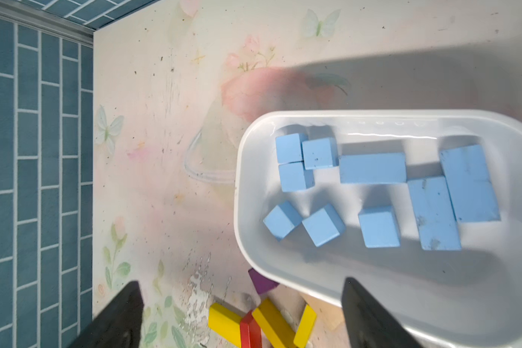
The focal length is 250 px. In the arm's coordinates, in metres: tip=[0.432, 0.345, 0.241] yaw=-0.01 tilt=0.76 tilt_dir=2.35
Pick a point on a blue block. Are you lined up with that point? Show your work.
Blue block: pixel (474, 201)
Going straight down, the gripper lands at: (352, 202)
Offset right in the picture ≈ 0.099 m
Offset up in the picture ≈ 0.013 m
Picture right, in the arm's axes = (cos(yaw), sin(yaw)) = (cos(-0.01), sin(-0.01)) = (1.000, -0.010)
Picture up, in the arm's axes = (-sin(yaw), cos(yaw)) = (0.010, 1.000)
Move = offset right × picture right + offset up × picture up = 0.099 × (1.000, -0.010) + 0.013 × (0.010, 1.000) = (0.099, 0.012) m
Goal = tip + move = (0.432, 0.345) + (0.099, 0.012) = (0.531, 0.357) m
Distance to move = √(0.099² + 0.012²) = 0.100 m
Lined up (within 0.02 m)? 0.100 ≥ 0.02, so no
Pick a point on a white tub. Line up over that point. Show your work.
White tub: pixel (474, 298)
Going straight down, the gripper lands at: (352, 202)
Offset right in the picture ≈ 0.098 m
Offset up in the picture ≈ -0.066 m
Picture right, in the arm's axes = (cos(yaw), sin(yaw)) = (cos(-0.01), sin(-0.01)) = (1.000, -0.010)
Picture up, in the arm's axes = (-sin(yaw), cos(yaw)) = (0.010, 1.000)
Move = offset right × picture right + offset up × picture up = 0.098 × (1.000, -0.010) + (-0.066) × (0.010, 1.000) = (0.097, -0.067) m
Goal = tip + move = (0.432, 0.345) + (0.097, -0.067) = (0.529, 0.278) m
Distance to move = √(0.097² + (-0.067)²) = 0.118 m
Lined up already (within 0.02 m)? 0.118 ≥ 0.02, so no
